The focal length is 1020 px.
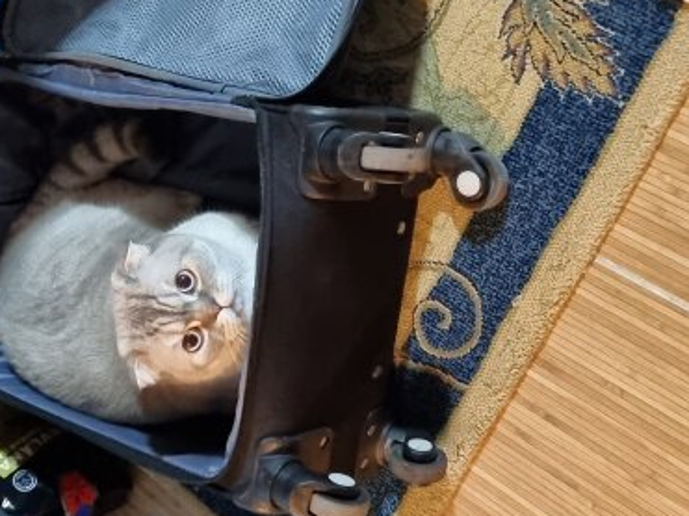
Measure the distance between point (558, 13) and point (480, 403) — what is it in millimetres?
409

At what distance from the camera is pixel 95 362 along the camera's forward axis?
1109 mm

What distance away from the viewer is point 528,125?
1057 mm

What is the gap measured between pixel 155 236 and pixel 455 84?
0.37m

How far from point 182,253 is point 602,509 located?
504 mm

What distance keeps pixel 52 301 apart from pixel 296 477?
373 millimetres

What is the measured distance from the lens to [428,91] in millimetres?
1105

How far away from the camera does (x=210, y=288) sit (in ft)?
3.28

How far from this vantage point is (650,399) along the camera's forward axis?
3.42 ft

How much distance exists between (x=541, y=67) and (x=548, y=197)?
129 mm

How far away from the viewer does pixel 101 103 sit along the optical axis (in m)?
1.04

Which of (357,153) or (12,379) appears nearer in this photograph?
(357,153)

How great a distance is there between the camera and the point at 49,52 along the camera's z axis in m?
1.12

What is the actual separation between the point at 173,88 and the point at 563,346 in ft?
1.56

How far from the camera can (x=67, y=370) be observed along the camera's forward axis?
1122 millimetres

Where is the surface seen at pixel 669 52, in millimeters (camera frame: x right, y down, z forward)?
(298, -190, 993)

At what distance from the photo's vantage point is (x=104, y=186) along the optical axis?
1183 mm

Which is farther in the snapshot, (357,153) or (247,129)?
(247,129)

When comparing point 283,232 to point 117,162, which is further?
point 117,162

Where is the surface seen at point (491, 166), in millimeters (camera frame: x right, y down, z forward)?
(135, -86, 981)

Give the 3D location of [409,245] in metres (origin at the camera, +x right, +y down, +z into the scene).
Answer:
(0.07, -0.01, 1.10)
